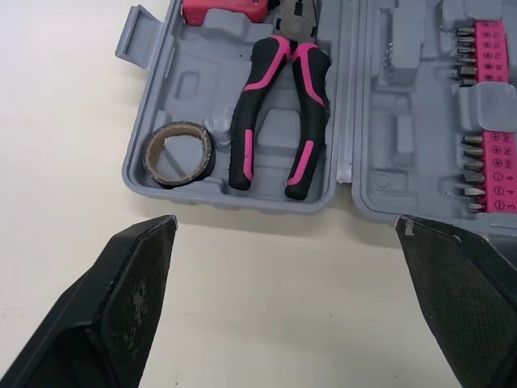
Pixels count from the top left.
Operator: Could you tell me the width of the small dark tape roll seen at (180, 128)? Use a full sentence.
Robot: The small dark tape roll seen at (180, 128) has a width of 44 millimetres.
